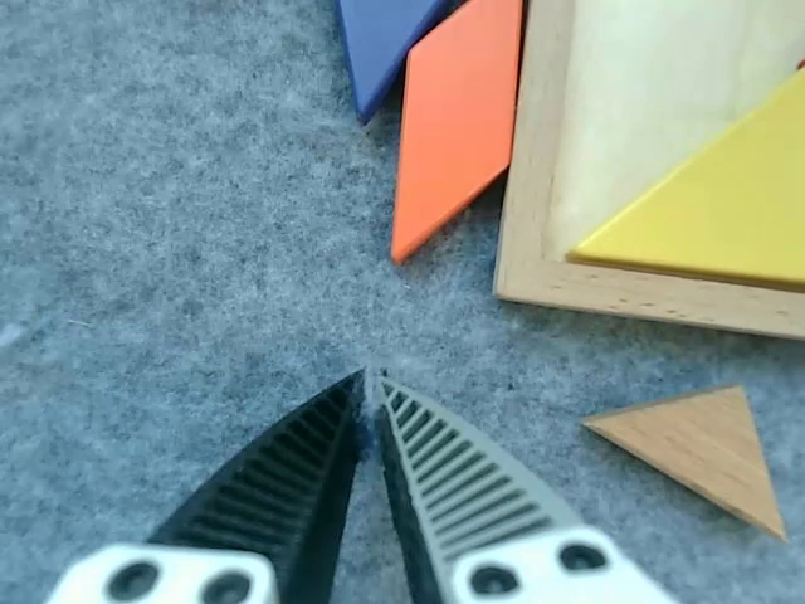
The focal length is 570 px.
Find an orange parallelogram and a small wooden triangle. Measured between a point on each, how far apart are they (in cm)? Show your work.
Orange parallelogram: at (462, 66), depth ≈ 12.4 cm
Small wooden triangle: at (697, 437), depth ≈ 11.8 cm
Difference in the image plane ≈ 9.3 cm
Depth difference = 12.4 - 11.8 = 0.6 cm
Total distance = √(difference in the image plane² + depth difference²) = √(9.3² + 0.6²) = 9.3 cm
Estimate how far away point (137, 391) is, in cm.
13.3
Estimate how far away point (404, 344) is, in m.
0.131
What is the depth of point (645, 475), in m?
0.126
